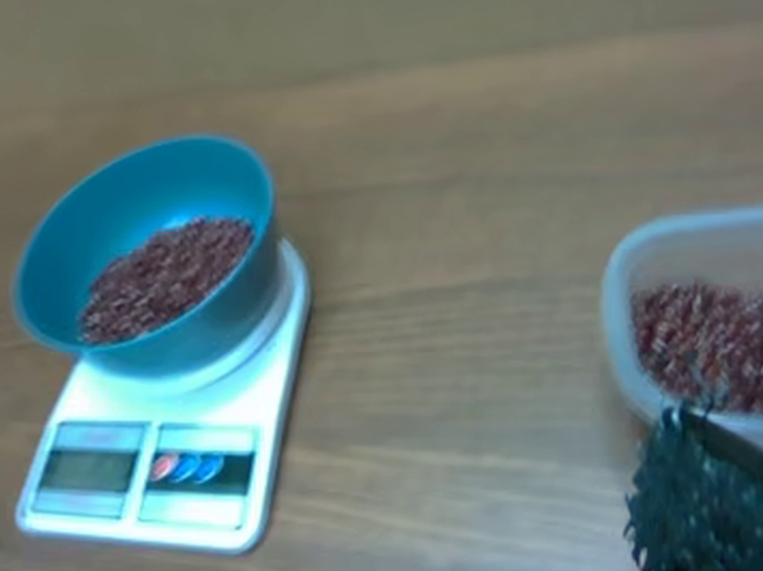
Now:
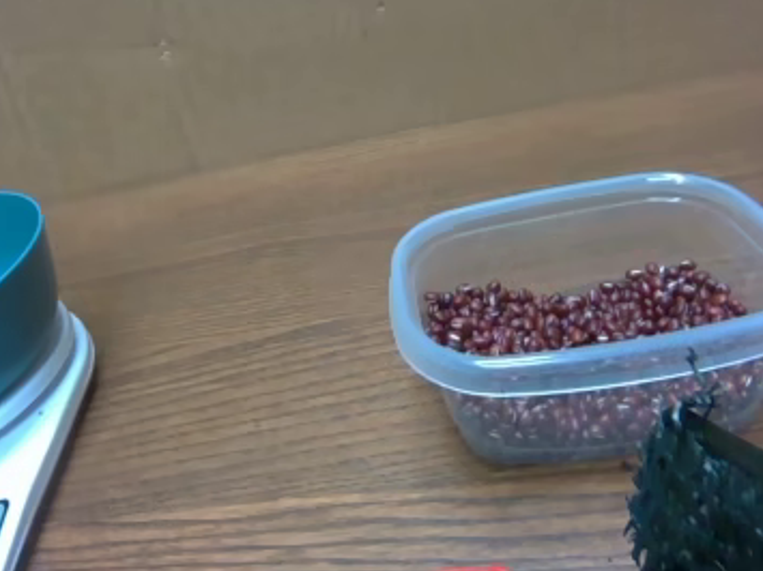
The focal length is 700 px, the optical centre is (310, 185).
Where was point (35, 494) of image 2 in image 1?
[278, 422]
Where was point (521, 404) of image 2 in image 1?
hidden
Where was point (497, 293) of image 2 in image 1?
[704, 292]
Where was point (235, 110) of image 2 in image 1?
[420, 12]
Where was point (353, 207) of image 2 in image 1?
[544, 137]
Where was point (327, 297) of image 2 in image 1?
[520, 246]
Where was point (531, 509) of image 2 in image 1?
hidden
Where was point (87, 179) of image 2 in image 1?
[269, 71]
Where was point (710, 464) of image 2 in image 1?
on the gripper
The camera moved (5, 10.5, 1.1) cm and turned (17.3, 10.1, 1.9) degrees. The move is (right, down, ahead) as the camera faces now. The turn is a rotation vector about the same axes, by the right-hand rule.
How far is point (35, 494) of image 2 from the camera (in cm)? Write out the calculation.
Match in image 1: (278, 422)
Lens distortion: small
Without the rotation = (278, 422) rotated by (-17.3, -10.1, -1.9) degrees = (148, 708)
Disparity in y = 708 - 494 = 214 px
Pixels from centre = 708 - 185 = 523 px
Depth = (focal length * move down - pixels from centre * move ahead) / disparity = (700 * 10.5 - 523 * 1.1) / 214 = (7350 - 575.3) / 214 = 6774.7 / 214 = 31.7 cm
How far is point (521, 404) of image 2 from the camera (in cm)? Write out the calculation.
Match in image 1: hidden, so can't triangulate
Estimated depth ~ 25.9 cm
